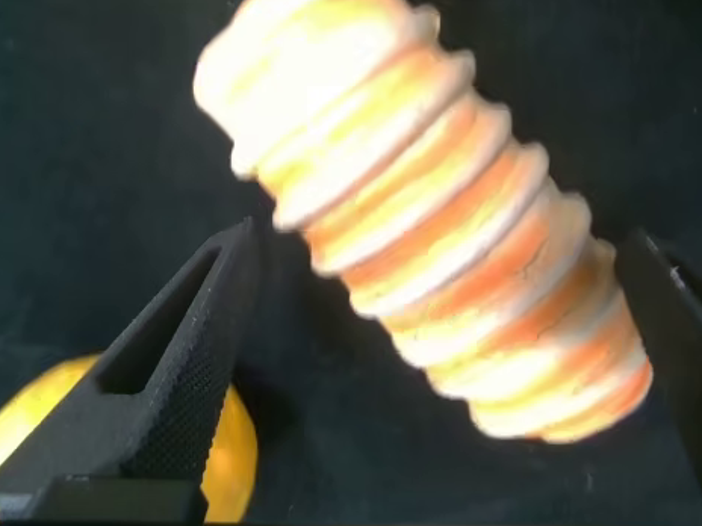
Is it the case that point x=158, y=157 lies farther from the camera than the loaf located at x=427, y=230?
Yes
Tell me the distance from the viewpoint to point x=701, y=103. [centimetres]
13.3 centimetres
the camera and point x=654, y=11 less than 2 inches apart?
No
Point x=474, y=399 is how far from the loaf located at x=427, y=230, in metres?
0.050 metres
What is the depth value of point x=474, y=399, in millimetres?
128 millimetres
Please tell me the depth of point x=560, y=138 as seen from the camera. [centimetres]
13.8 centimetres
